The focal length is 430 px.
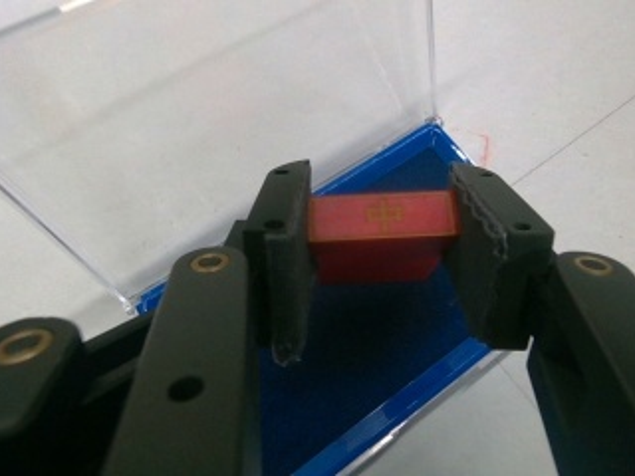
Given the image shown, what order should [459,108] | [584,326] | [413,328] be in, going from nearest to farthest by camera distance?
[584,326] → [413,328] → [459,108]

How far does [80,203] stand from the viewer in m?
0.184

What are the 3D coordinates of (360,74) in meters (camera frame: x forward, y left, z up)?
(0.204, -0.021, 0.078)

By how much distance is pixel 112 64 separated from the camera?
0.212 meters

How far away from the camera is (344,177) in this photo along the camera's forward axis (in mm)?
161

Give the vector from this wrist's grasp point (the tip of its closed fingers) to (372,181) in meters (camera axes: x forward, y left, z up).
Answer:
(0.057, -0.008, 0.017)

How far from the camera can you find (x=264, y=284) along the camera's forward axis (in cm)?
8.5

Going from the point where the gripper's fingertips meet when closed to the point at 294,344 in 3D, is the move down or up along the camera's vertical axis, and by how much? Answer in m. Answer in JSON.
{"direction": "down", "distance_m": 0.027}

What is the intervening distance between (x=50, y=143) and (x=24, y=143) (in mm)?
11

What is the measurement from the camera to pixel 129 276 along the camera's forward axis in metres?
0.171

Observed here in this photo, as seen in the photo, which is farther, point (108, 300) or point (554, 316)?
point (108, 300)

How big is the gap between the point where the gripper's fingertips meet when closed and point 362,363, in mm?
57

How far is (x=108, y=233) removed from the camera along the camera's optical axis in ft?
0.584

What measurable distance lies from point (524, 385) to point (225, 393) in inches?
5.19

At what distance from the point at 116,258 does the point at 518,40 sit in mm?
212

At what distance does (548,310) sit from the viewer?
0.245ft

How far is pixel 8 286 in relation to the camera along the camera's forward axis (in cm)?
17.2

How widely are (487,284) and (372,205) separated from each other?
0.036 metres

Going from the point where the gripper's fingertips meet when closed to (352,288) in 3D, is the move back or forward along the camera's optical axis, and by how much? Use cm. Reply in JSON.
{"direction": "forward", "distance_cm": 4.3}

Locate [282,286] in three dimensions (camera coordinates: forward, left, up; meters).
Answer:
(0.084, 0.007, -0.009)

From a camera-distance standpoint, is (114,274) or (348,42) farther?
(348,42)

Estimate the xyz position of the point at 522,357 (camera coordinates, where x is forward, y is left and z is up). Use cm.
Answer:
(15.2, -7.5, -4.4)

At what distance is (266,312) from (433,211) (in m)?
0.049

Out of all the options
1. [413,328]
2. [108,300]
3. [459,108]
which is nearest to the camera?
[413,328]

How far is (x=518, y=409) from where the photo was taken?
0.476ft

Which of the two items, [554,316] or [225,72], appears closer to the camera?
[554,316]

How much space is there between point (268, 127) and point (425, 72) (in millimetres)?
80
